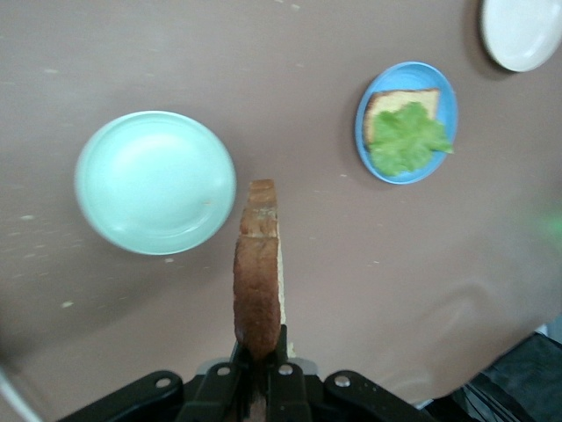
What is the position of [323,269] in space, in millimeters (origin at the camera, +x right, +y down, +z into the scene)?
(72, 99, 616)

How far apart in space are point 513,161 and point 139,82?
719 millimetres

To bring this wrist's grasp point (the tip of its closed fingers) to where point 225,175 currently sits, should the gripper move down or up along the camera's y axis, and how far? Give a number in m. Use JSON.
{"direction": "up", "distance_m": 0.119}

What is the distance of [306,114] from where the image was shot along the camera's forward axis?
1.728 feet

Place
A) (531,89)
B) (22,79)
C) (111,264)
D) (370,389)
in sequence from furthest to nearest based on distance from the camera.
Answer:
1. (531,89)
2. (111,264)
3. (22,79)
4. (370,389)

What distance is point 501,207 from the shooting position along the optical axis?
73.0 cm

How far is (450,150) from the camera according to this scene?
60.7 cm

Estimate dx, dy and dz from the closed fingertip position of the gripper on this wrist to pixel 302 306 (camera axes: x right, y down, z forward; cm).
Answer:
(4.5, 10.5, 45.9)

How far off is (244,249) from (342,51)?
1.576 feet

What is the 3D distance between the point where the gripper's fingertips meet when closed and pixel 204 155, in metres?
0.364

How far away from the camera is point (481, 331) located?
826mm

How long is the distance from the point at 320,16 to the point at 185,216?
35.3 cm

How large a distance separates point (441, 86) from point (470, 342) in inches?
24.11

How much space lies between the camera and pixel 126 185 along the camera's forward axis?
46.2 cm

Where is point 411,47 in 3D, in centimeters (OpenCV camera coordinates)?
(21.0, -27.4, 55.6)

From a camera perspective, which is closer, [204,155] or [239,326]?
[239,326]

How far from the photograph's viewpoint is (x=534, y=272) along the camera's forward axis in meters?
0.832

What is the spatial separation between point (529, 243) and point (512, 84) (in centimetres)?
37.7

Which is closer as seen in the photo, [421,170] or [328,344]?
[421,170]

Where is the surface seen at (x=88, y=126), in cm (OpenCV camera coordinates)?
(-25.0, -11.3, 43.2)

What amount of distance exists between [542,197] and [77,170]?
0.915 metres

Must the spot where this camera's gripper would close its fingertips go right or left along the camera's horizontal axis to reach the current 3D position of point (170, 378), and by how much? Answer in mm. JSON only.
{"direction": "left", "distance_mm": 27}

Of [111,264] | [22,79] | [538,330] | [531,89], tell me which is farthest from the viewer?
[538,330]

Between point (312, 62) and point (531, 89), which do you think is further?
point (531, 89)

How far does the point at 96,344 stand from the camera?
513 mm

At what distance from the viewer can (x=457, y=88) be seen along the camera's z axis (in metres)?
0.606

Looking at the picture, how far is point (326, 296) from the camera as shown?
25.02 inches
